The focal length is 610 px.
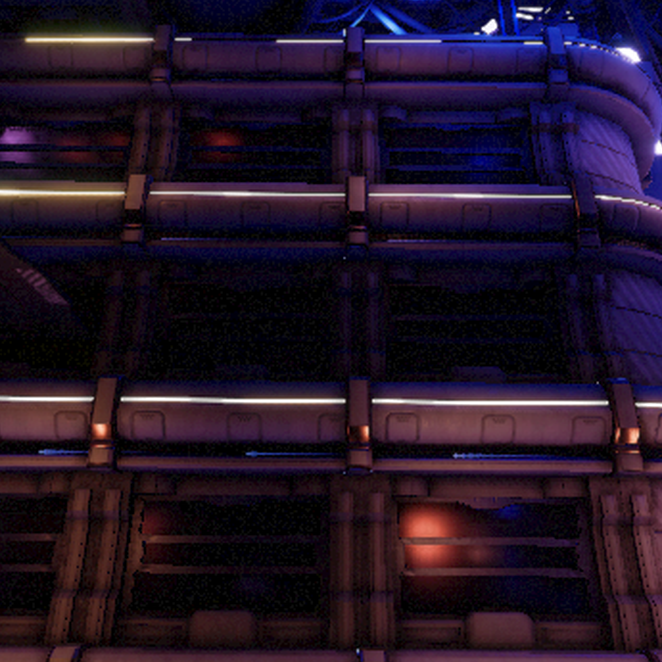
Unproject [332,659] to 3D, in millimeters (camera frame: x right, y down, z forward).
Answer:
(34, 5392, 10299)

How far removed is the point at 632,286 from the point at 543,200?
2956 mm

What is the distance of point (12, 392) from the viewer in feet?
38.7

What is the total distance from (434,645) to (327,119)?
12.1 metres

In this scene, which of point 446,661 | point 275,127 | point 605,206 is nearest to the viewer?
point 446,661

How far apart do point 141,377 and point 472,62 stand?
11.0 m

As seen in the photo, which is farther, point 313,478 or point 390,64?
point 390,64

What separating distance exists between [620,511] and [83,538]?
10.2m

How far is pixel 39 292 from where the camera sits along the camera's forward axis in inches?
399

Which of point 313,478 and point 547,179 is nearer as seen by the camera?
point 313,478

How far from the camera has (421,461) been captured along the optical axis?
11.7 metres

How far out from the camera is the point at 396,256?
1361 centimetres

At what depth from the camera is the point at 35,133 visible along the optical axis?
15673 millimetres

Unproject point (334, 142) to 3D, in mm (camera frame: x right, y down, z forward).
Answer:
(100, -4718, 15197)

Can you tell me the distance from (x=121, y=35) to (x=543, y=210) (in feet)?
36.8

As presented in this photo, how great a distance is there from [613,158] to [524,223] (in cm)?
417

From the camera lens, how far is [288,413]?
458 inches

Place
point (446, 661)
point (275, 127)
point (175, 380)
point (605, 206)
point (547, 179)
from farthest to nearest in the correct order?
point (275, 127) > point (547, 179) > point (605, 206) > point (175, 380) > point (446, 661)

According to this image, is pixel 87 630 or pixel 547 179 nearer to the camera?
pixel 87 630

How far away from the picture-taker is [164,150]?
14.9 meters

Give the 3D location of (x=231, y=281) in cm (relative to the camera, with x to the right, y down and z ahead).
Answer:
(-227, -116, 1397)

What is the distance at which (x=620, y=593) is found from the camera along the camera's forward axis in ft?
37.1

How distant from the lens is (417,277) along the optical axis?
1403cm
